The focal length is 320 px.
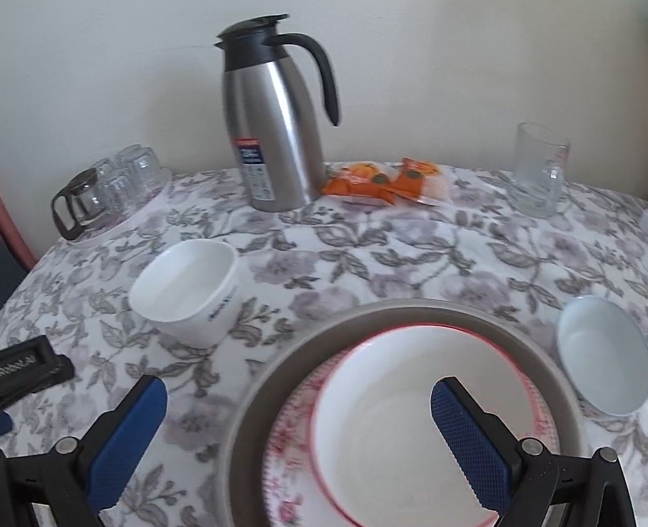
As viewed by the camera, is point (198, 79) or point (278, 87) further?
point (198, 79)

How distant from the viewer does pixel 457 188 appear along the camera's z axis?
1.458 ft

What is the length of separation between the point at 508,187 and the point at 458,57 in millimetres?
225

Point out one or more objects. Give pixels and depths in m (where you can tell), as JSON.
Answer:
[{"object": "steel jug", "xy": [275, 126], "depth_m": 0.381}, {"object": "pink-flowered plate", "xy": [291, 479], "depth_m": 0.159}, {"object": "square white bowl", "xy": [187, 292], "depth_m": 0.351}, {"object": "wide grey plate", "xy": [394, 315], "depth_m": 0.227}, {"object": "red-rimmed bowl", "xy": [415, 437], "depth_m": 0.185}, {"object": "glass mug", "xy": [540, 172]}]

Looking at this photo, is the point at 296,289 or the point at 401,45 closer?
the point at 296,289

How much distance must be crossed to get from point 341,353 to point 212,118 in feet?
1.799

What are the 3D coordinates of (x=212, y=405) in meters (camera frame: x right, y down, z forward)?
(-0.096, 0.124, 0.247)

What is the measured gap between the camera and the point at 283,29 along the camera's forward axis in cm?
42.7

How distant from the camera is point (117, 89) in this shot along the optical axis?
0.525 m

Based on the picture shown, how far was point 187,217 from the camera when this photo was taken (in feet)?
1.607

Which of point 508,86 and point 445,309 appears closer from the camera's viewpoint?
point 445,309

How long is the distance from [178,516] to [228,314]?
0.192 metres

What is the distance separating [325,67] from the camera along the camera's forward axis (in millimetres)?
326

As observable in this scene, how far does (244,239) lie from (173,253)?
10.3 cm

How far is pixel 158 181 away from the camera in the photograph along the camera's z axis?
0.569m

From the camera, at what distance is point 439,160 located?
535 mm

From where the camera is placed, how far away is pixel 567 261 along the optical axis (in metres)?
0.309

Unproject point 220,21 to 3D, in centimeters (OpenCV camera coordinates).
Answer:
(-16.9, -43.5, 42.4)
